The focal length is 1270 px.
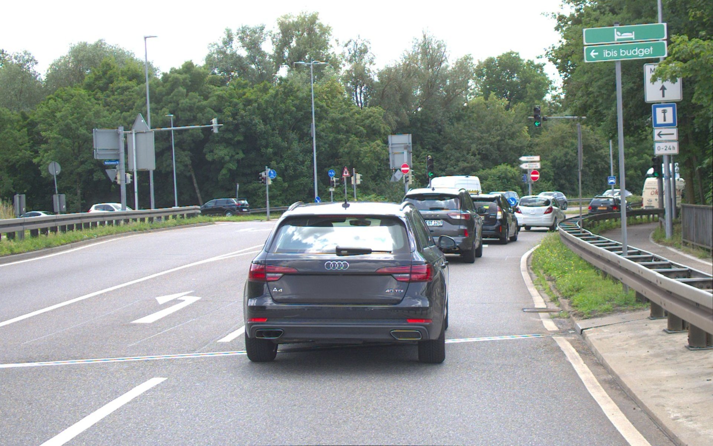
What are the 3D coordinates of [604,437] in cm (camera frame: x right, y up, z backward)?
(158, -138, -805)

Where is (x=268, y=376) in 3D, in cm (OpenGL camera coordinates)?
(-72, -132, -1072)

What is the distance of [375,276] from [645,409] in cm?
245

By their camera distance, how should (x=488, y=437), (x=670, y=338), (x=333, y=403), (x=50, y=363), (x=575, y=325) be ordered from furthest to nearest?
(x=575, y=325) > (x=670, y=338) > (x=50, y=363) > (x=333, y=403) > (x=488, y=437)

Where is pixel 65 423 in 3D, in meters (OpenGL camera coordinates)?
(-1.92, -1.35, -8.44)

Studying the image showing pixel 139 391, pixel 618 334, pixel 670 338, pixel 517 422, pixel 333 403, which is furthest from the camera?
pixel 618 334

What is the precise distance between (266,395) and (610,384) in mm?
2776

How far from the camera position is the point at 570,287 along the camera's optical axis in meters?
18.6

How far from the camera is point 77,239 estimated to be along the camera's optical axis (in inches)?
1331

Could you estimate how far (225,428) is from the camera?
27.4 feet

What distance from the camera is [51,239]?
32.5 m

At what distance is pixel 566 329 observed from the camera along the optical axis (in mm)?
14547

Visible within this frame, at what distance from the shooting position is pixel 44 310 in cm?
1644

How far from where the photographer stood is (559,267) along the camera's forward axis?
23273mm

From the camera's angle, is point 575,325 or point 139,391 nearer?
point 139,391

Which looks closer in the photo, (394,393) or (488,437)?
(488,437)

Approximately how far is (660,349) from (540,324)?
3.41 metres

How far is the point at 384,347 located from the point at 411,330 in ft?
0.84

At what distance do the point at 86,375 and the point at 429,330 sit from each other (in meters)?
2.93

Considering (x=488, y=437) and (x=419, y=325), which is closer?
(x=488, y=437)

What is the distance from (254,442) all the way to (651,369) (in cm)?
418

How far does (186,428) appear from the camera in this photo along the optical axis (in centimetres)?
841

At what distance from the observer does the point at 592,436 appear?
8.04m
